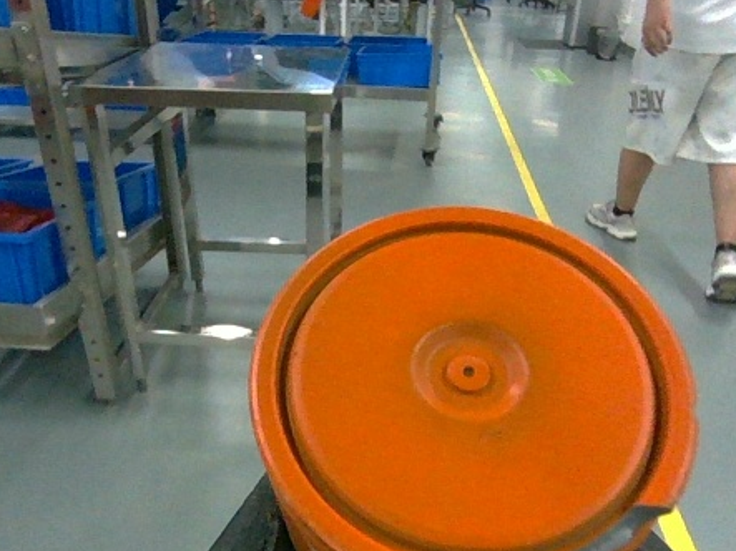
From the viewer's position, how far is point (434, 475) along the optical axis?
0.062m

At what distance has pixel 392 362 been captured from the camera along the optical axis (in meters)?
0.066

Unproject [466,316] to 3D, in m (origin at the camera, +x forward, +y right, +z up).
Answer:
(0.068, 0.010, -0.004)

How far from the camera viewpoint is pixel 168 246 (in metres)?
2.159

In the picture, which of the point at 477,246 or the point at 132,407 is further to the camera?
the point at 132,407

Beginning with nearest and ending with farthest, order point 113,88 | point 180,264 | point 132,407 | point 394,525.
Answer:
point 394,525, point 113,88, point 132,407, point 180,264

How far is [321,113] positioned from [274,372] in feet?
4.471

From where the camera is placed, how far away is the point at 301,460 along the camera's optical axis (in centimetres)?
6.3

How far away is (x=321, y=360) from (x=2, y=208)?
1964 mm

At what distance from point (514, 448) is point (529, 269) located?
0.064 ft

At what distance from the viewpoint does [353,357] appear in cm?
6.6

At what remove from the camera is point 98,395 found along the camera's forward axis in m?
1.656

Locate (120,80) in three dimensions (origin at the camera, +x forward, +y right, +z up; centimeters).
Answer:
(142.8, -52.0, 40.8)

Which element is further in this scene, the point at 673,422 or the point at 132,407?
the point at 132,407

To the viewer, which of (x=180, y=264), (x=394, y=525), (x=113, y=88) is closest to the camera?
(x=394, y=525)

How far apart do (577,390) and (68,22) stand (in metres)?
1.815

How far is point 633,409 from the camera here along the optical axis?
6.5cm

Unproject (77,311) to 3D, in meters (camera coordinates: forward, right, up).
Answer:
(1.538, -0.677, -0.084)

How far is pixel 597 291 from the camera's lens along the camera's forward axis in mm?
72

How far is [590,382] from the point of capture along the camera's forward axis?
2.58 inches

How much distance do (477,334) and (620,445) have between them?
0.68 inches

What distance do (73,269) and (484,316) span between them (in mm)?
1571

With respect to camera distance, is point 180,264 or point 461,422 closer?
point 461,422
